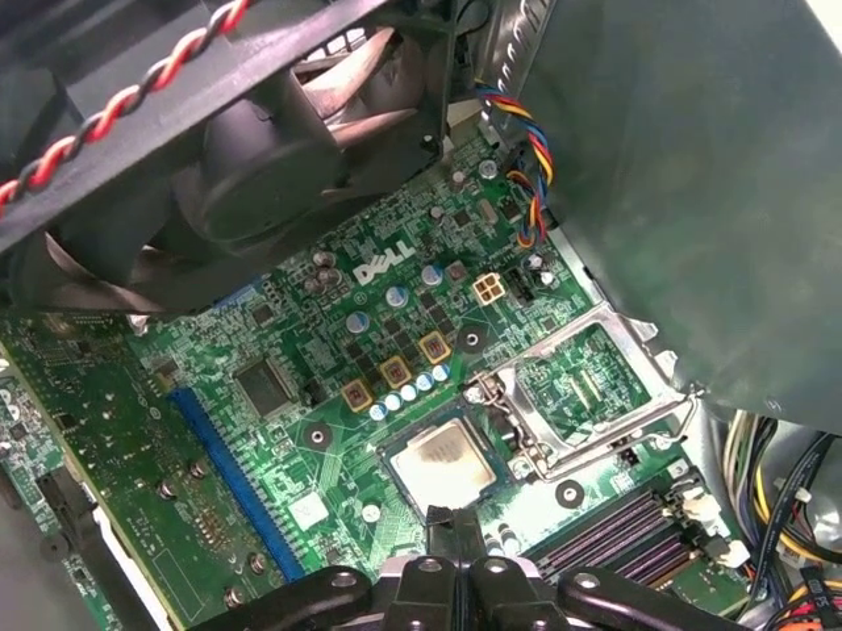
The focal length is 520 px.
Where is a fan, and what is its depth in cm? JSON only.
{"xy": [291, 146], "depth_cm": 10.6}
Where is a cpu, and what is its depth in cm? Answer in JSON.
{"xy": [446, 460], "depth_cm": 20.8}
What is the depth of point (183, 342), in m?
0.216
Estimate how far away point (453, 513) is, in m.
0.153
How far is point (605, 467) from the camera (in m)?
0.214
